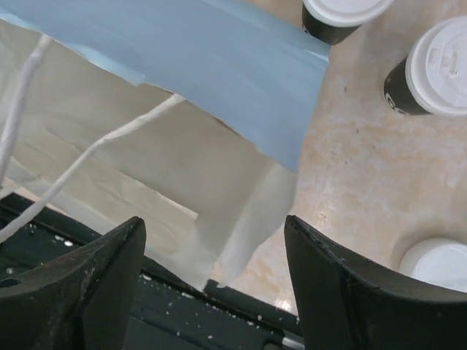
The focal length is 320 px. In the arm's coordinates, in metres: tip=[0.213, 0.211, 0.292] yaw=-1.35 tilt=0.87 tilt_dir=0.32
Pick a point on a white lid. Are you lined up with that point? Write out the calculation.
White lid: pixel (442, 262)
Where the gripper would land, going straight down: (242, 192)
Error right in the image ≈ 0.237 m
Error up in the image ≈ -0.079 m
Image right, in the arm's axes = (cos(yaw), sin(yaw)) = (cos(-1.35), sin(-1.35)) = (0.219, -0.976)
Image up, in the arm's axes = (-sin(yaw), cos(yaw)) = (0.976, 0.219)
Move = error right · image right + error up · image up = 0.237 · (0.219, -0.976) + (-0.079) · (0.976, 0.219) = (-0.025, -0.249) m
New position = tip + move = (0.213, 0.211) + (-0.025, -0.249) = (0.188, -0.038) m
Length of the move = √((-0.025)² + (-0.249)²) = 0.250 m
Lined up (within 0.02 m)? 0.250 ≥ 0.02, so no
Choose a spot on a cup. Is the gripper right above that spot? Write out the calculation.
Cup: pixel (451, 78)
Where the gripper would land, going straight down: (242, 192)
Error right in the image ≈ 0.193 m
Error up in the image ≈ 0.109 m
Image right, in the arm's axes = (cos(yaw), sin(yaw)) = (cos(-1.35), sin(-1.35)) = (0.219, -0.976)
Image up, in the arm's axes = (-sin(yaw), cos(yaw)) = (0.976, 0.219)
Move = error right · image right + error up · image up = 0.193 · (0.219, -0.976) + 0.109 · (0.976, 0.219) = (0.149, -0.164) m
New position = tip + move = (0.213, 0.211) + (0.149, -0.164) = (0.362, 0.047) m
Length of the move = √(0.149² + (-0.164)²) = 0.222 m
Lined up (within 0.02 m)? 0.222 ≥ 0.02, so no
